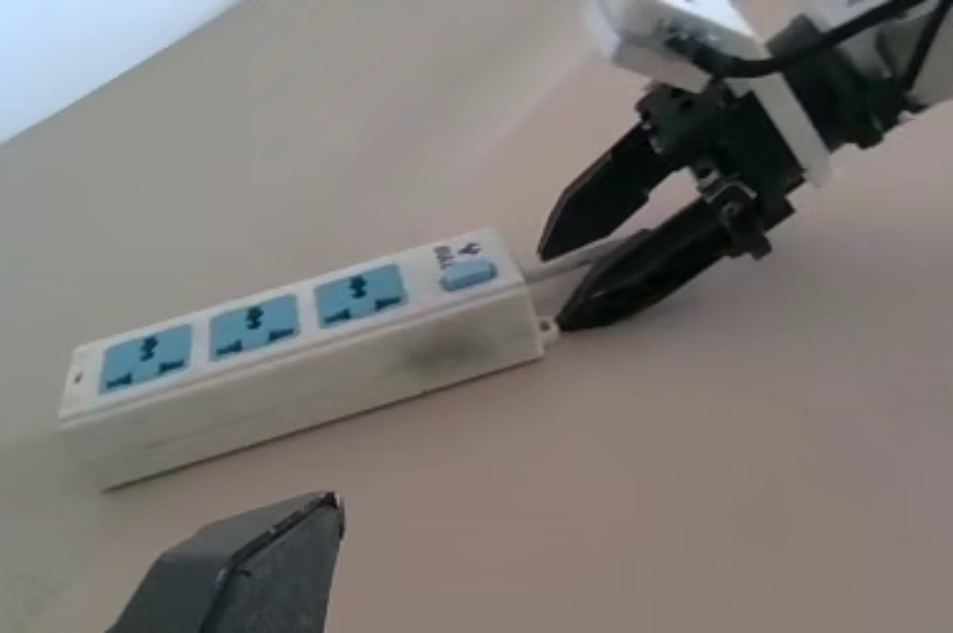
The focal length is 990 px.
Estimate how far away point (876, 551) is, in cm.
28.4
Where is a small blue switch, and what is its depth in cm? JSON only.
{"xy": [473, 272], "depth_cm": 37.0}
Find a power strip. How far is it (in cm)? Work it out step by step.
Pixel: (187, 388)
Edge pixels: (62, 426), (527, 287)
Apparent size = √((527 - 62)² + (426 - 287)²) = 485 px
Actual size ≈ 17.3 cm
Distance = focal length × actual size / apparent size = 990 × 17.3 / 485 = 35.3 cm
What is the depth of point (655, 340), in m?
0.385
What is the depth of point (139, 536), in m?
0.351
